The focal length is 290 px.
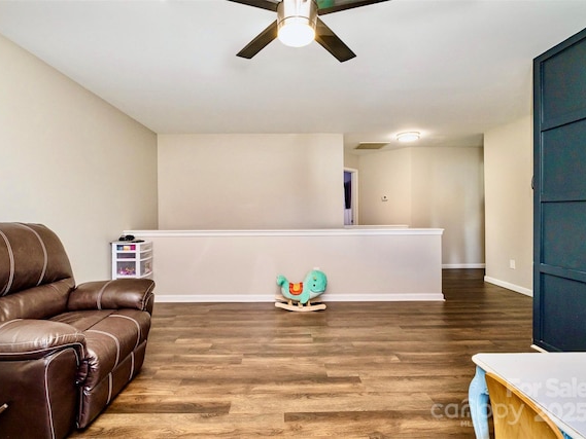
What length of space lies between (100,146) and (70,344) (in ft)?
8.55

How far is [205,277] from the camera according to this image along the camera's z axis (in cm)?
394

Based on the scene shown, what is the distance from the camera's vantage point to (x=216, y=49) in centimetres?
231

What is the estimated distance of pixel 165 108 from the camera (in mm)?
3539

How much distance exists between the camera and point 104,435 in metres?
1.49

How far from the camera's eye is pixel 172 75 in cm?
270

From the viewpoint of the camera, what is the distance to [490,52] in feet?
8.06

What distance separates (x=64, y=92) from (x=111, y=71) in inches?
20.6

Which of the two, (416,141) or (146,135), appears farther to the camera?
(416,141)

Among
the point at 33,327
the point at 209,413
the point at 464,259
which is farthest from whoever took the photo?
the point at 464,259

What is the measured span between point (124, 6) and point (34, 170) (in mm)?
1519

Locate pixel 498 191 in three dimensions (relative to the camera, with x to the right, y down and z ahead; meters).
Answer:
(3.25, -0.44, 4.77)

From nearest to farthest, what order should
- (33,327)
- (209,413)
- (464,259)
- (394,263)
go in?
1. (33,327)
2. (209,413)
3. (394,263)
4. (464,259)

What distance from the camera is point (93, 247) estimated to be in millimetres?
3129

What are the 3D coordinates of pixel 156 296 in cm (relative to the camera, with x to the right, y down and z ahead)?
(-184, 104, 388)

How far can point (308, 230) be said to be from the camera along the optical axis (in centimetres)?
398

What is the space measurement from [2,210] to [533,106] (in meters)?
4.28

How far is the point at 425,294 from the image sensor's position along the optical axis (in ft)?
13.1

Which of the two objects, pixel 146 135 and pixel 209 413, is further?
pixel 146 135

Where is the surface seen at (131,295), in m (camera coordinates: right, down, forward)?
(-1.16, 0.54, 2.06)

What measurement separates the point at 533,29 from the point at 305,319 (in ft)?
10.3

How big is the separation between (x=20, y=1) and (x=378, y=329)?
3.71 m

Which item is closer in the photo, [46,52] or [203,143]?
[46,52]
